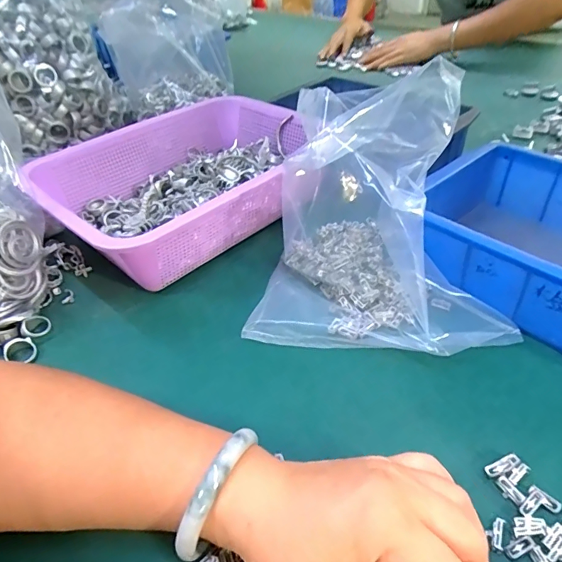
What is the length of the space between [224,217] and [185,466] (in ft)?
0.788

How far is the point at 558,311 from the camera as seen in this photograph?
32.1 cm

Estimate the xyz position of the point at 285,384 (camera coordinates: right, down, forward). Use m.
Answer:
(0.003, 0.077, 0.325)

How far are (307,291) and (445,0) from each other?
0.983 metres

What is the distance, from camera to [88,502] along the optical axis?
0.723 ft

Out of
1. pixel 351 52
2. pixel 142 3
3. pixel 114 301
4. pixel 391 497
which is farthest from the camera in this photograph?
pixel 351 52

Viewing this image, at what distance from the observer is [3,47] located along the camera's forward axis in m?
0.459

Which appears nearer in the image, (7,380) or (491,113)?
(7,380)

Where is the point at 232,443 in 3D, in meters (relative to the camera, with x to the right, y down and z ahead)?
(-0.025, 0.082, 0.222)

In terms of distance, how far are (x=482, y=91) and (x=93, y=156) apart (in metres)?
0.643

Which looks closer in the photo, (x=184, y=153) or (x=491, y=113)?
(x=184, y=153)

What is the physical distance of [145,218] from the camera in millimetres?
453

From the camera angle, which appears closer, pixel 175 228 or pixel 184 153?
pixel 175 228

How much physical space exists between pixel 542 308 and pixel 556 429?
0.292 ft

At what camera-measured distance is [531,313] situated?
0.337 m

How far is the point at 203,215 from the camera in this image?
0.367 metres

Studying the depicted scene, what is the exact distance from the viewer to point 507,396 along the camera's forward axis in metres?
0.309

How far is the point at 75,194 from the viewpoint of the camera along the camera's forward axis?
478mm

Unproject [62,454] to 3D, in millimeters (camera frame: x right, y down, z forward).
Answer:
(-110, 87, 220)

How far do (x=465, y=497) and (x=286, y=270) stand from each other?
25.9cm

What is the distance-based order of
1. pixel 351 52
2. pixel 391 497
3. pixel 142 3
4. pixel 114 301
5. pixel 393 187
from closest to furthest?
1. pixel 391 497
2. pixel 393 187
3. pixel 114 301
4. pixel 142 3
5. pixel 351 52

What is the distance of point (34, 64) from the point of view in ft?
1.613

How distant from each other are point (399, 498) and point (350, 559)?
0.104ft
